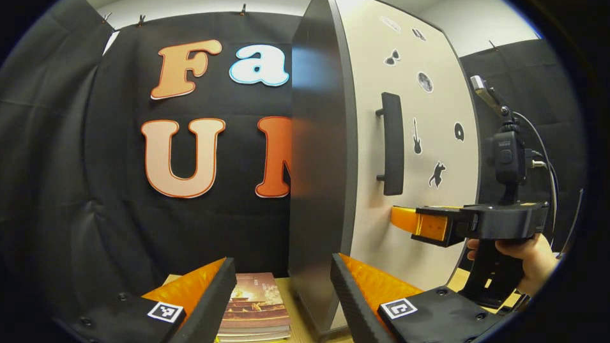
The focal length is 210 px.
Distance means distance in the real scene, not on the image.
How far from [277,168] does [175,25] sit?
878 millimetres

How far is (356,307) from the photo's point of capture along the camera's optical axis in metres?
0.081

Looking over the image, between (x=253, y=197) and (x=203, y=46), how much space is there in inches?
27.42

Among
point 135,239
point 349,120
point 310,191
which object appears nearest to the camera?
point 349,120

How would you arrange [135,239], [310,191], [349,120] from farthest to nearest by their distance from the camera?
[135,239]
[310,191]
[349,120]

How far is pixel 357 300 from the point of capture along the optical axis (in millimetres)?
86

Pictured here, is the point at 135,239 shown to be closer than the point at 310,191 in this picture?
No

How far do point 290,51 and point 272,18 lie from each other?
0.247 meters

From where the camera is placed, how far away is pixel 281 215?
2.221 ft

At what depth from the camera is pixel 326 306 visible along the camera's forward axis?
0.297m

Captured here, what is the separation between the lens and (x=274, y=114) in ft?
2.174

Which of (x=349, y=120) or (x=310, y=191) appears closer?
(x=349, y=120)

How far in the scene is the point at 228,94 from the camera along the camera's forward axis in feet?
2.044

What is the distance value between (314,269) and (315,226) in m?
0.105

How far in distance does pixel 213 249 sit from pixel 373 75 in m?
0.738

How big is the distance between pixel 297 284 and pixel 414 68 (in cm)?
63.8

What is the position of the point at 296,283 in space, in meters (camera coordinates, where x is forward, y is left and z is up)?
(0.501, 0.015, -0.360)

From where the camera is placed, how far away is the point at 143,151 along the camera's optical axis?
0.545 meters

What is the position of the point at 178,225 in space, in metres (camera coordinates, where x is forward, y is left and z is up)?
(0.590, 0.433, -0.219)

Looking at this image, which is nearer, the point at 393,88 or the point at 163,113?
the point at 393,88

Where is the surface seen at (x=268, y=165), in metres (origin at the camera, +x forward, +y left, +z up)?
(0.653, 0.117, 0.021)

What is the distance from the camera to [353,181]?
0.272 m

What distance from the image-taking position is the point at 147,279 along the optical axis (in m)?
0.559
